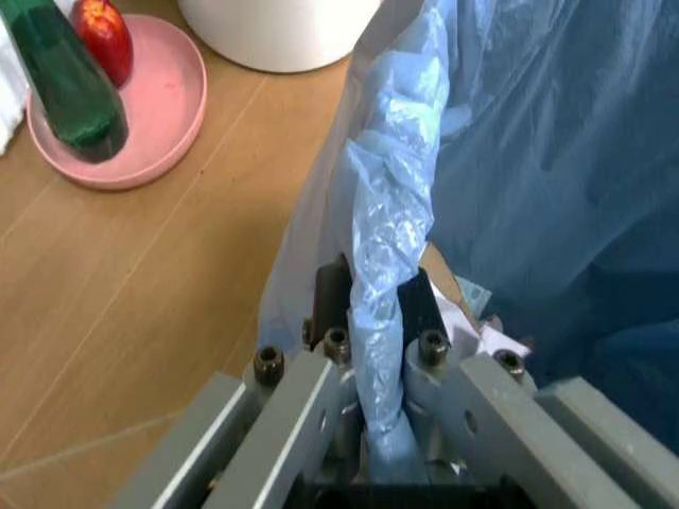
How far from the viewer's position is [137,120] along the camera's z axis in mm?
446

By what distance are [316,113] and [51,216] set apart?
1.130 feet

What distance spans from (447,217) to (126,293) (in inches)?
13.76

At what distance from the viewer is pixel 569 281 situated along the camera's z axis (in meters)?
0.223

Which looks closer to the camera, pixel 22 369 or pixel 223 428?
pixel 223 428

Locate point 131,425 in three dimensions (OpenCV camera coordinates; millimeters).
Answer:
(-209, 130, 341)

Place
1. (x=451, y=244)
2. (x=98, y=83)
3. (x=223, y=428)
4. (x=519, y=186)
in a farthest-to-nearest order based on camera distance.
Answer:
(x=98, y=83) > (x=451, y=244) > (x=519, y=186) > (x=223, y=428)

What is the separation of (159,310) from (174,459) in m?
0.357

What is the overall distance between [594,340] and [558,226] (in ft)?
0.217

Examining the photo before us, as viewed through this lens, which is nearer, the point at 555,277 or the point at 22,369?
the point at 555,277

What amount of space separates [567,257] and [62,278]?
48.6 cm

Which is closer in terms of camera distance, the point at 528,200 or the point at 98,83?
the point at 528,200

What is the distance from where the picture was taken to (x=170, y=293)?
1.270 ft

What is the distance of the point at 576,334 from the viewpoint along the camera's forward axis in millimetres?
233

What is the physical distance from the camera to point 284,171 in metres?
0.455

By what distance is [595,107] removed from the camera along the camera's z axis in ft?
0.595

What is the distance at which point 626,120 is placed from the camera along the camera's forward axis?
17.7 centimetres

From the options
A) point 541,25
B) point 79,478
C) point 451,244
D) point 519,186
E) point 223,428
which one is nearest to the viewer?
point 223,428

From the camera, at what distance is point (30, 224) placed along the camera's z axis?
39.1cm

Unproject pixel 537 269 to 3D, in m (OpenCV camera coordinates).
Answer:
(0.139, 0.008, 0.233)

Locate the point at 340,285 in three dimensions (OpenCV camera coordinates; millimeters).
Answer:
(1, 7, 109)

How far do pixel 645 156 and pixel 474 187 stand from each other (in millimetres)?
86

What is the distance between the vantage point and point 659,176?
17.6cm
